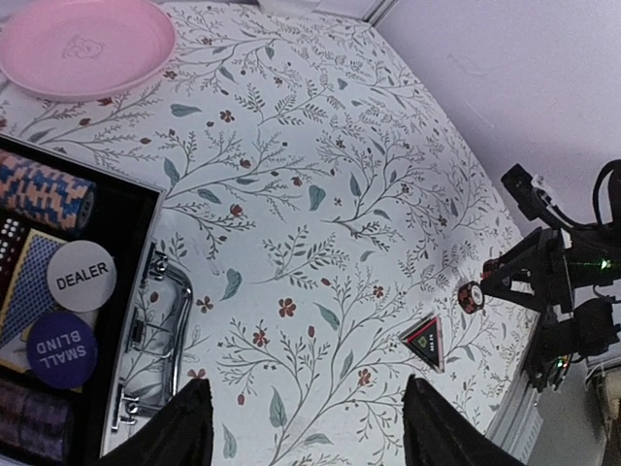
- In a straight line, is the white DEALER disc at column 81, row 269 more than 38 centimetres from where the gripper's fingertips are?
- no
- Which way, right or left, must a person slide the metal handle in this image to put it in line with the gripper?
- right
- Will the fingertips go beyond the metal handle if the gripper is pushed forward 6.1 centimetres?
- yes
- If the gripper has to get closer to the metal handle, which way should it move vertically in the image, down or up?
- down
